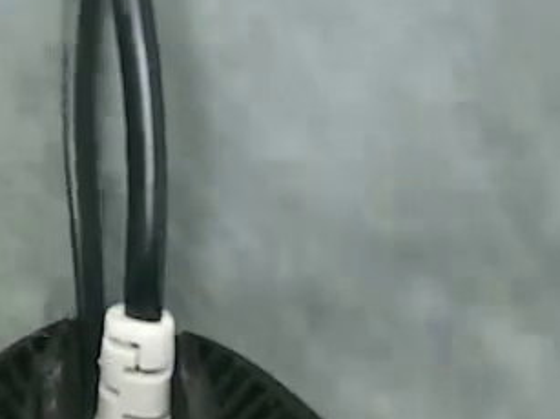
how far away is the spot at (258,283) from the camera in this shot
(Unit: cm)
~13.5 cm
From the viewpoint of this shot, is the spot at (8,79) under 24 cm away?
yes
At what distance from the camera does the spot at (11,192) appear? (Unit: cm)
~11.9 cm
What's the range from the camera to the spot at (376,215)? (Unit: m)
~0.135 m
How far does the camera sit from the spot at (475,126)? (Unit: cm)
~13.2 cm
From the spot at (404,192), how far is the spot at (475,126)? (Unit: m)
~0.015 m
